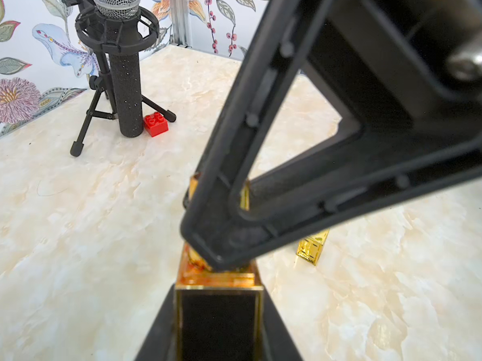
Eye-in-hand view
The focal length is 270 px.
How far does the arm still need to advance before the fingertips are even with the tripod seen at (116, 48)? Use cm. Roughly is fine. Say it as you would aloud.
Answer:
twenty-six centimetres
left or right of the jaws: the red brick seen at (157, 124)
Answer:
left
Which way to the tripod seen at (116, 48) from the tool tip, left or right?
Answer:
left
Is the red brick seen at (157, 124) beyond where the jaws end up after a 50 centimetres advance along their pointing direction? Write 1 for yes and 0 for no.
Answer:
0
